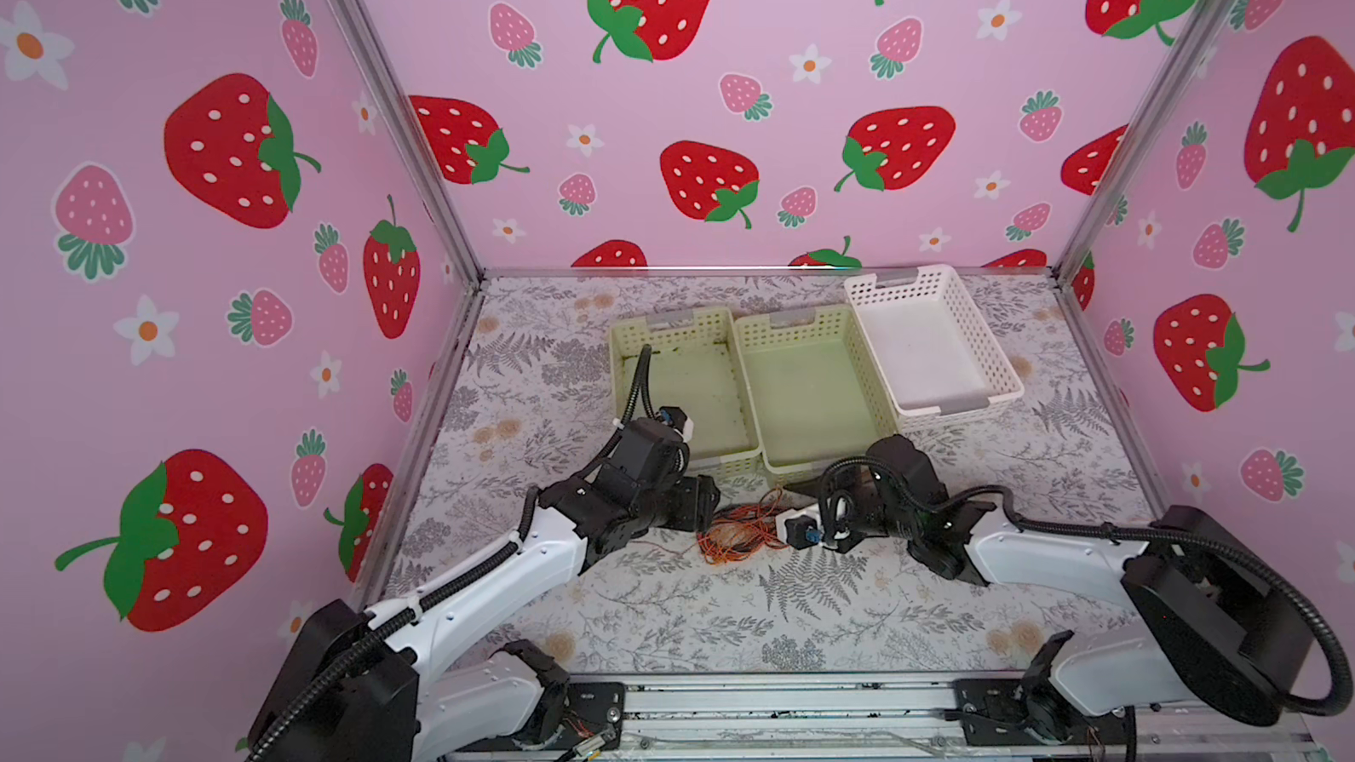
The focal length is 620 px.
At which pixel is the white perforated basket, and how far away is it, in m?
(925, 347), 1.128 m
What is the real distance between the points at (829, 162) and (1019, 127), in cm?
31.6
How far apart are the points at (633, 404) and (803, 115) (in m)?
0.60
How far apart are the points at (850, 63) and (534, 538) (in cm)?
80.3
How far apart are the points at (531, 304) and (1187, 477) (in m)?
1.14
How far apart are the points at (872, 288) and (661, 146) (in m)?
0.45
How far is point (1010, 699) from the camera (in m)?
0.76
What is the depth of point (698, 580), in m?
0.86
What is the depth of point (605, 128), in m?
1.04
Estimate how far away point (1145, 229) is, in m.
1.03
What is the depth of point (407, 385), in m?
1.04
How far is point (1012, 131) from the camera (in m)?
1.05
